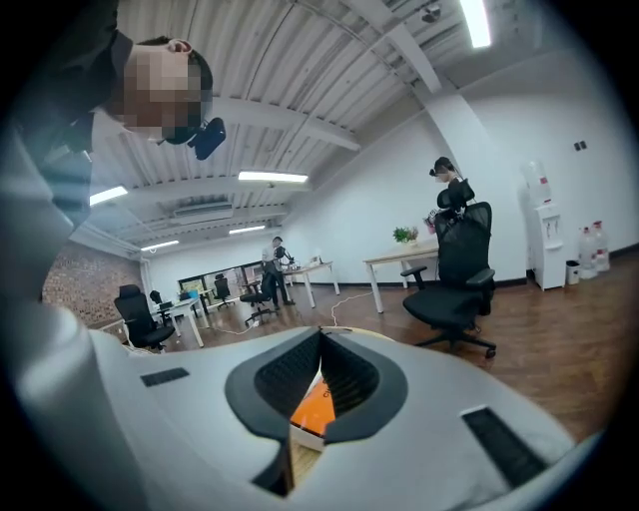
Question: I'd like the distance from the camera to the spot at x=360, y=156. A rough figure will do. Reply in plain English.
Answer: In camera coordinates, the spot at x=360, y=156 has a depth of 99 inches.

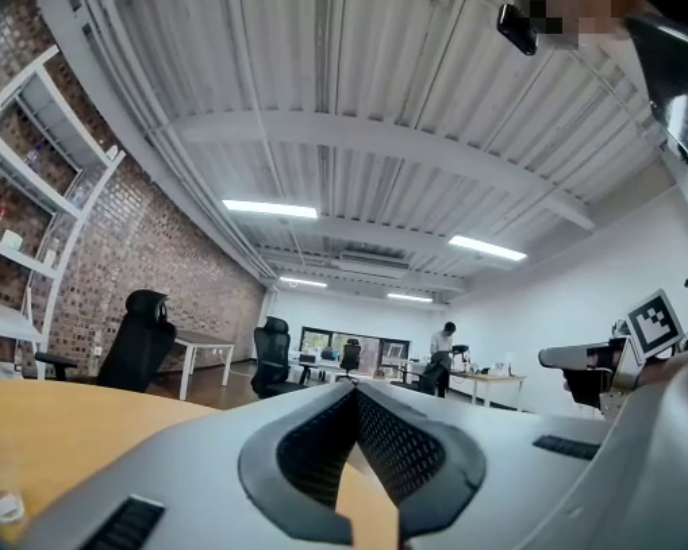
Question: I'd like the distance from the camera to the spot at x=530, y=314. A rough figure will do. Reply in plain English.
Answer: In camera coordinates, the spot at x=530, y=314 has a depth of 105 inches.

